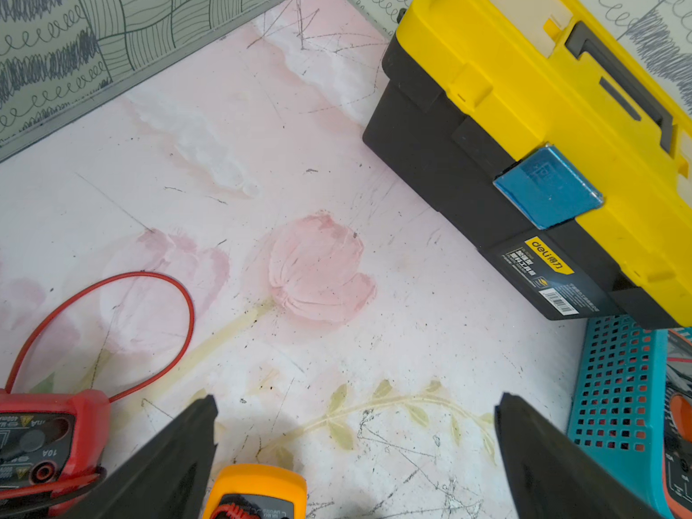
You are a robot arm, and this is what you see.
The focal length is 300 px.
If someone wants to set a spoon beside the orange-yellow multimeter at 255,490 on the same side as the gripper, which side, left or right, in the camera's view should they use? right
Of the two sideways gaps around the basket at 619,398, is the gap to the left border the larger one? yes
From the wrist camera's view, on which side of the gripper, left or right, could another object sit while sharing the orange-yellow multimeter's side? left
